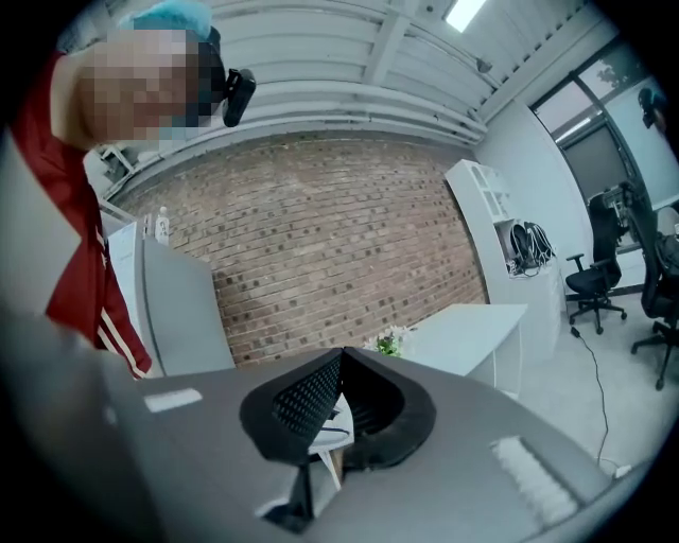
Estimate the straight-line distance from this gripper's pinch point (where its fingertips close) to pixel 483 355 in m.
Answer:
0.71

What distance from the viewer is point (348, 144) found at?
1.20 meters

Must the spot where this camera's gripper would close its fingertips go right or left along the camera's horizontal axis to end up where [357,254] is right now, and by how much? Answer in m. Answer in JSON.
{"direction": "right", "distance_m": 0.098}

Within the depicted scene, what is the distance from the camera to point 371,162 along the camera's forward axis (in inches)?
47.60

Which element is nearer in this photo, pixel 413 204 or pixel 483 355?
pixel 483 355

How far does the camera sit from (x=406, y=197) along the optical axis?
4.009 feet

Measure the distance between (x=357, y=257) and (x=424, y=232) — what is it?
0.63 m

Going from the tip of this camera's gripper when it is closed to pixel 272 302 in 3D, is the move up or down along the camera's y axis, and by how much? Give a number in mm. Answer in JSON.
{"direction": "down", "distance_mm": 145}

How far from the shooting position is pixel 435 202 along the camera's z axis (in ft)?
4.25

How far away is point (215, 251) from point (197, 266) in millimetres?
254

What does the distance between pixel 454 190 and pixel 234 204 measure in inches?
73.62

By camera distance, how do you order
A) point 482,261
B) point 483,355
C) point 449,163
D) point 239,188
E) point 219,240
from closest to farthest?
point 483,355 → point 219,240 → point 239,188 → point 482,261 → point 449,163

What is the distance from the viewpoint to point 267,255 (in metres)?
0.92

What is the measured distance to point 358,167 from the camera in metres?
1.17

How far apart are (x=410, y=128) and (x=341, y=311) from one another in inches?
78.96

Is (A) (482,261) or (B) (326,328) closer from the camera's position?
(B) (326,328)

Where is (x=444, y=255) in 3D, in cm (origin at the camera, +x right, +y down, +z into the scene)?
(84.7, -11.9, 121.8)

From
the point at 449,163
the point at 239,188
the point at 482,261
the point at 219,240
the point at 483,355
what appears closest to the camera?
the point at 483,355

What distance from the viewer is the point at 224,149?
95.5 cm

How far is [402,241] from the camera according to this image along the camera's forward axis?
114.2 cm

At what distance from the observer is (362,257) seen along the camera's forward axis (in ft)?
3.45

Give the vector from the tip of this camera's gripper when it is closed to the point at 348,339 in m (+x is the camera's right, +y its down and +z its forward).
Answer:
(0.039, 0.386, 0.840)

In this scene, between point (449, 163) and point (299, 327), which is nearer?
point (299, 327)

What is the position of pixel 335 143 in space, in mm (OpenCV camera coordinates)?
(-64, -1079, 1170)

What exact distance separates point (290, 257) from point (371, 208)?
0.68m

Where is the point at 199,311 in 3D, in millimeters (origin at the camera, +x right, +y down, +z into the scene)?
(-645, 190, 568)

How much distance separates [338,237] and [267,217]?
483mm
